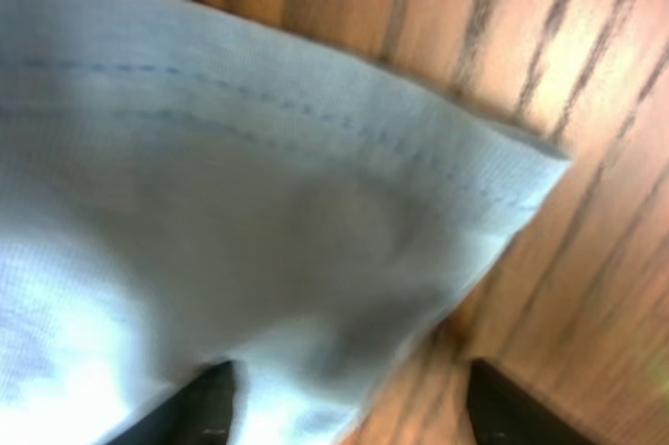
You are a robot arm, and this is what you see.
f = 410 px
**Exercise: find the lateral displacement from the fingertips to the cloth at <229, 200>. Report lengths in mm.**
left: 22

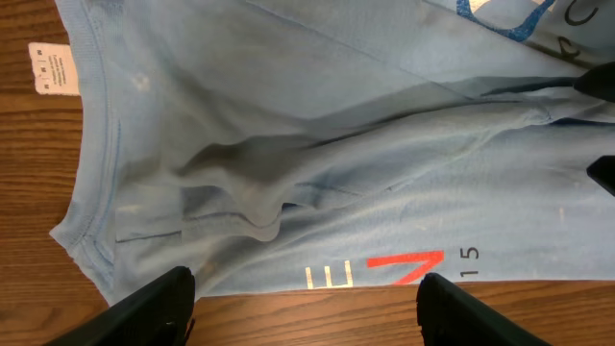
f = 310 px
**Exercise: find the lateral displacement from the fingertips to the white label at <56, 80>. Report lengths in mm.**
left: 139

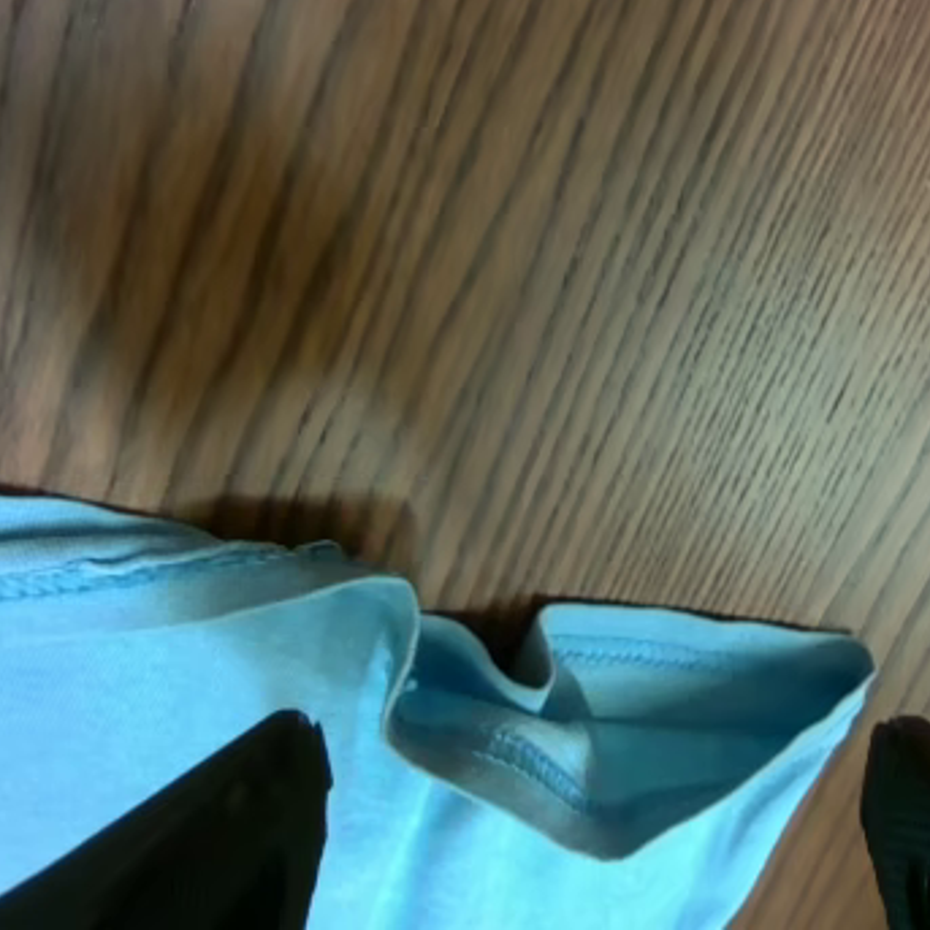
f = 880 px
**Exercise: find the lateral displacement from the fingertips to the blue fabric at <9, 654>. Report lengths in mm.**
left: 102

